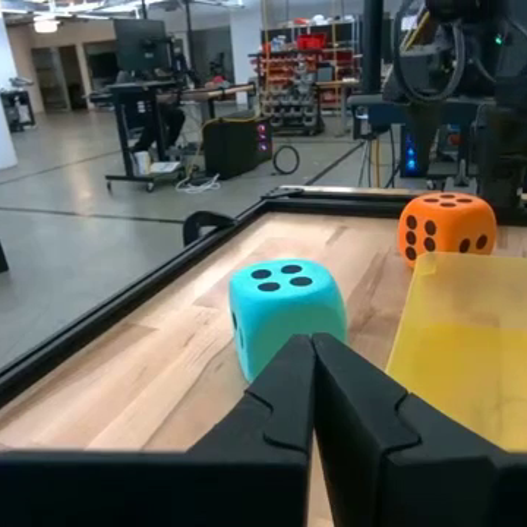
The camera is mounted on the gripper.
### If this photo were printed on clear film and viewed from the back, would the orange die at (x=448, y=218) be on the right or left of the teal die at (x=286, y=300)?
Left.

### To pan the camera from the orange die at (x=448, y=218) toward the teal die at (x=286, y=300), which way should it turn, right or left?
Left.

